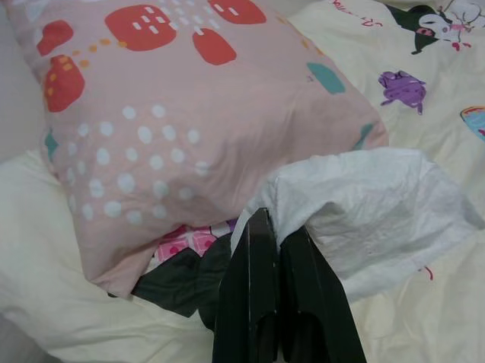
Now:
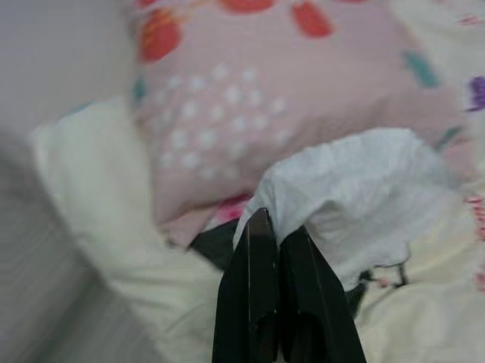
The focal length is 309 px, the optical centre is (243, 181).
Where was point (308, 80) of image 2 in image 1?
[220, 106]
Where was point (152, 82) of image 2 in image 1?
[62, 132]
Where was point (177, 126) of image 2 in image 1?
[93, 175]
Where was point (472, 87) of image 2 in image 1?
[381, 83]
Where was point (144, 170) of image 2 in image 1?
[71, 223]
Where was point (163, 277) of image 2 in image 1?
[109, 332]
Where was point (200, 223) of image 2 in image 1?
[140, 266]
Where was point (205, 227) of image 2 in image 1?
[146, 269]
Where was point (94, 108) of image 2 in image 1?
[4, 167]
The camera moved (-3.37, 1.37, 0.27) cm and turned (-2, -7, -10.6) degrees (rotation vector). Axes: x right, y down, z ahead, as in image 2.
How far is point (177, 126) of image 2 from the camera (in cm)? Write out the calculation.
Same point in image 1: (93, 175)
Lens distortion: small
With the camera's turn undone = (93, 175) rotated by (2, 7, 10.6) degrees = (141, 142)
Disparity in x = 141 - 177 = -36 px
Pixels from centre = 141 - 243 = -102 px
Depth = (focal length × move right - pixels from centre × move ahead) / disparity = (309 × (-3.37) - (-102) × 0.27) / (-36) = (-1041.33 - (-27.54)) / (-36) = -1013.79 / (-36) = 28.2 cm
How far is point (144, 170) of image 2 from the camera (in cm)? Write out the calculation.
Same point in image 1: (71, 223)
Lens distortion: small
With the camera's turn undone = (71, 223) rotated by (2, 7, 10.6) degrees = (114, 183)
Disparity in x = 114 - 144 = -30 px
Pixels from centre = 114 - 243 = -129 px
Depth = (focal length × move right - pixels from centre × move ahead) / disparity = (309 × (-3.37) - (-129) × 0.27) / (-30) = (-1041.33 - (-34.83)) / (-30) = -1006.5 / (-30) = 33.5 cm
